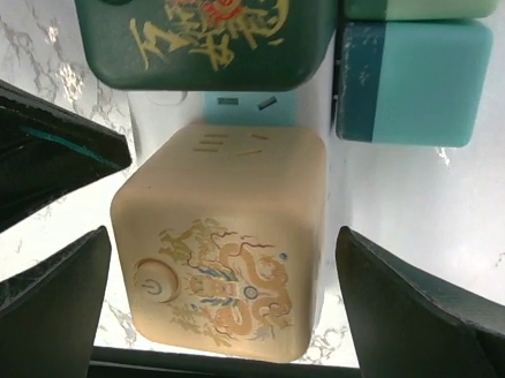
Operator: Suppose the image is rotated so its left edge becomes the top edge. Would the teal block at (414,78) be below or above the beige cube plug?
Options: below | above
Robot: below
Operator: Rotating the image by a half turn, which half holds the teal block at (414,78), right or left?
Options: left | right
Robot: left
